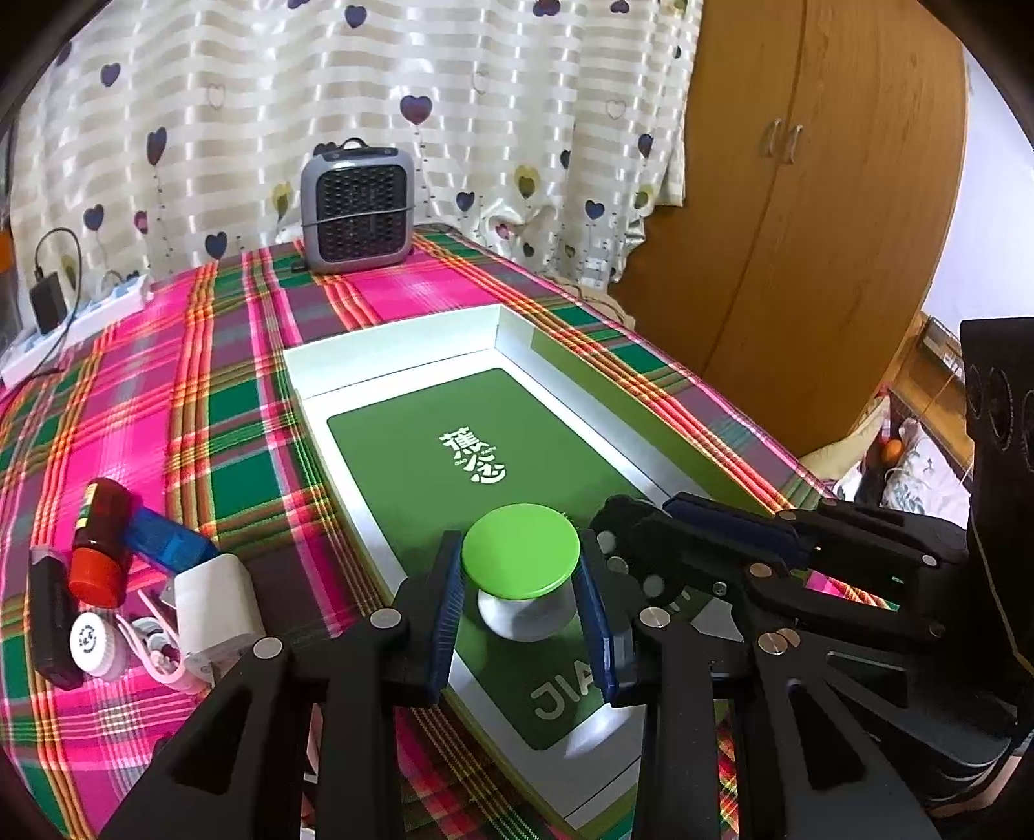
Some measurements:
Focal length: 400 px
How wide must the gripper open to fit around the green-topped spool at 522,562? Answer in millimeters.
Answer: 28 millimeters
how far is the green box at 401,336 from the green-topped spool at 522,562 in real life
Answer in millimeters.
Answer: 168 millimeters
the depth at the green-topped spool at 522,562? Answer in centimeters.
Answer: 10.3 centimeters
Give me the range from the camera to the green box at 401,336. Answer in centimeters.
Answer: 22.5 centimeters
